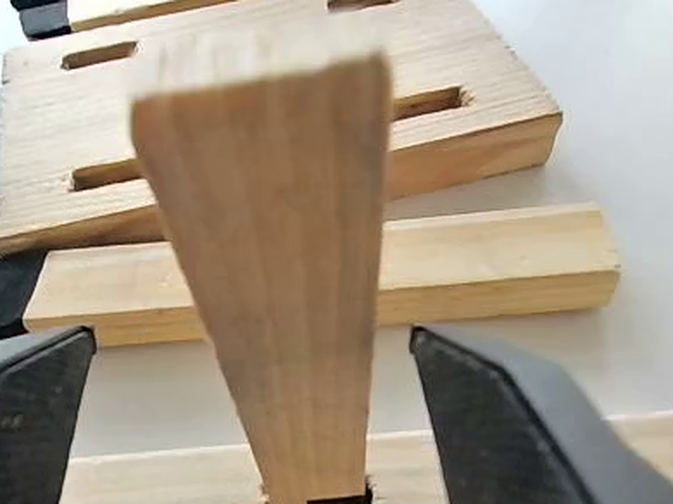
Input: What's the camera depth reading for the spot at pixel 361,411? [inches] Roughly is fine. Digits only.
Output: 4
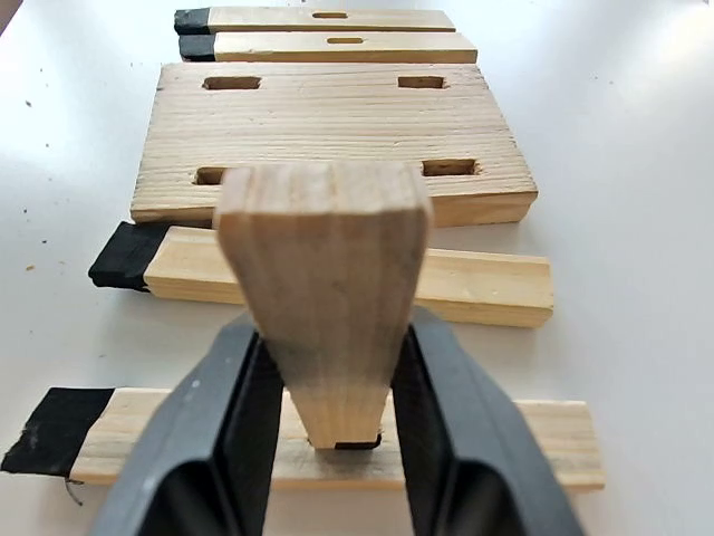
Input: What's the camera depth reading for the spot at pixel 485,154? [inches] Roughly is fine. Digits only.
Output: 8
